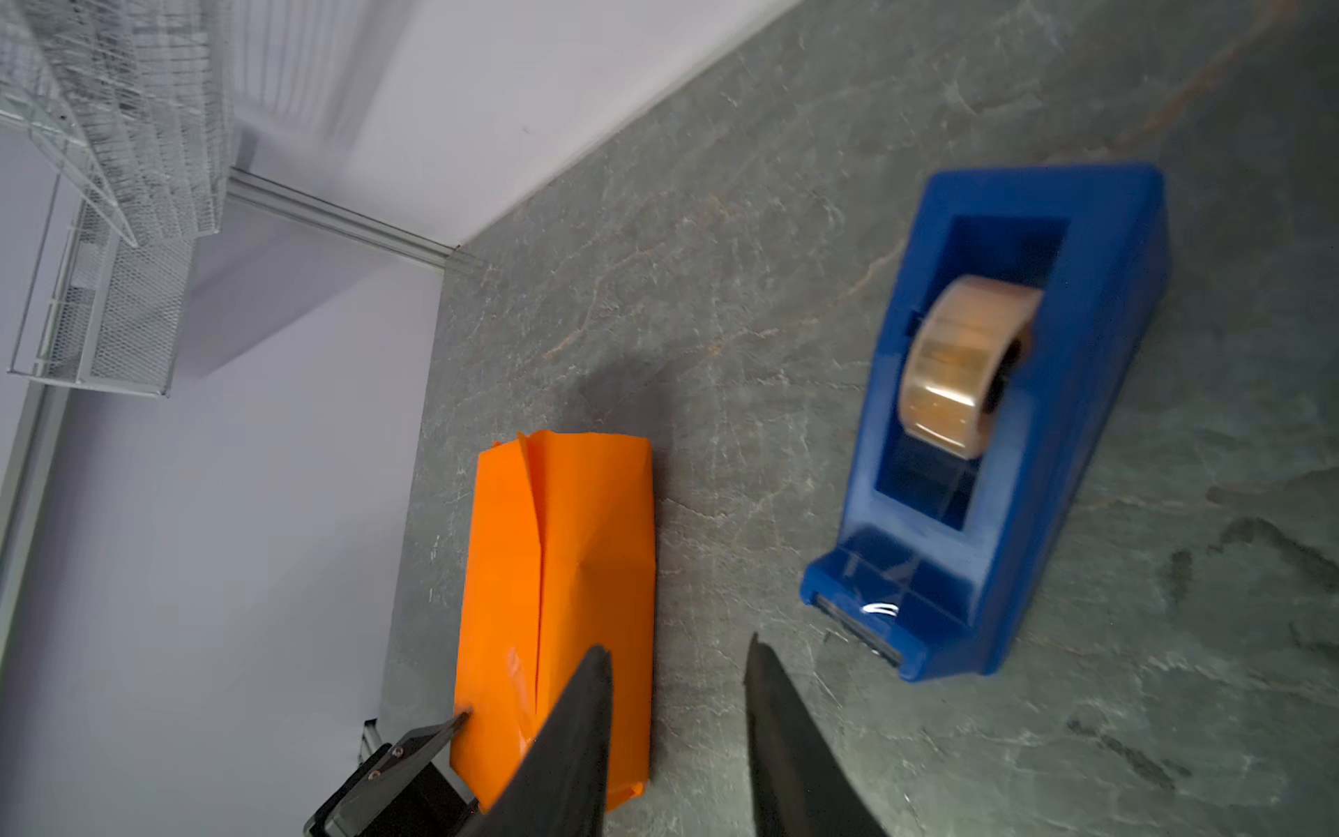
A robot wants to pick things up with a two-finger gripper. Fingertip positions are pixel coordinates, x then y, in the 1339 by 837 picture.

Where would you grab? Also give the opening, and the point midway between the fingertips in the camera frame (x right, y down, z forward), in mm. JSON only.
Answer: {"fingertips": [[849, 394], [1099, 480]], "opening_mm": 75, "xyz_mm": [88, 8, 151]}

